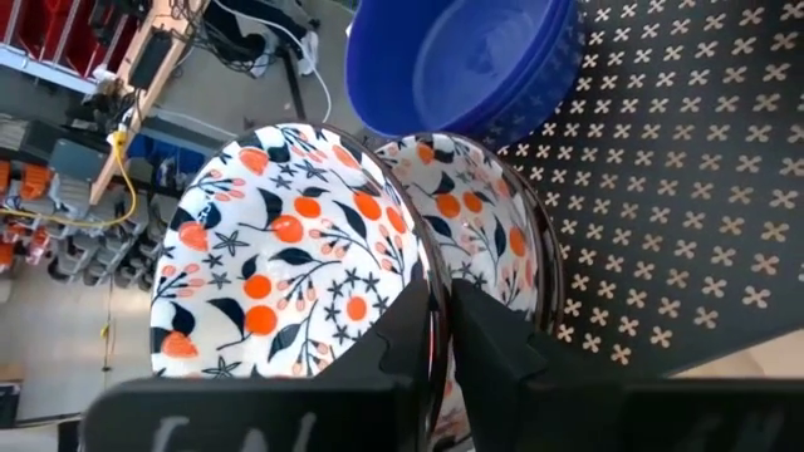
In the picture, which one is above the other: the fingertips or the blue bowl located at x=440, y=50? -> the blue bowl located at x=440, y=50
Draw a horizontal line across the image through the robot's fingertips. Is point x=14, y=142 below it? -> no
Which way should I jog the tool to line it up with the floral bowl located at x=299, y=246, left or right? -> left
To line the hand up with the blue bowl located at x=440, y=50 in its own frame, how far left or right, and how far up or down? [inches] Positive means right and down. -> [0.4, -2.9]
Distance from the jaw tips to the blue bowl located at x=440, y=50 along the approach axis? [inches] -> 6.5
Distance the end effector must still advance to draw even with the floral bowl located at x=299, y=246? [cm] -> 5.3
